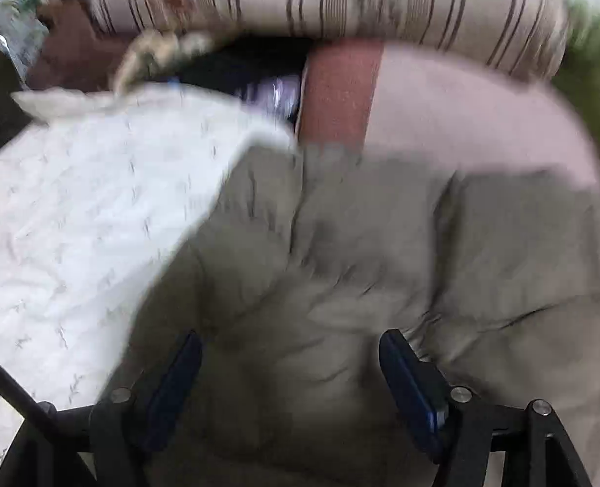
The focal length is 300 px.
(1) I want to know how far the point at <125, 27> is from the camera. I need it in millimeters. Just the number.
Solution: 350
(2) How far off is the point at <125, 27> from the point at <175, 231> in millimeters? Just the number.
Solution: 407
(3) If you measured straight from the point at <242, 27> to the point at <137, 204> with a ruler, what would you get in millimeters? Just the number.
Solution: 300
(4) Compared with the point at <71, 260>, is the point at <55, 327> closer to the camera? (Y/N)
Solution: Y
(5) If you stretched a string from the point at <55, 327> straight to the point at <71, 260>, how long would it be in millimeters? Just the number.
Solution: 76
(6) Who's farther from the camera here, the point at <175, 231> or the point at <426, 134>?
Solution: point at <426, 134>
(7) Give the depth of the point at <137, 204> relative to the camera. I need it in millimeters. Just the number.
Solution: 292
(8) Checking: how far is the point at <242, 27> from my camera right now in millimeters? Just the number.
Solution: 358
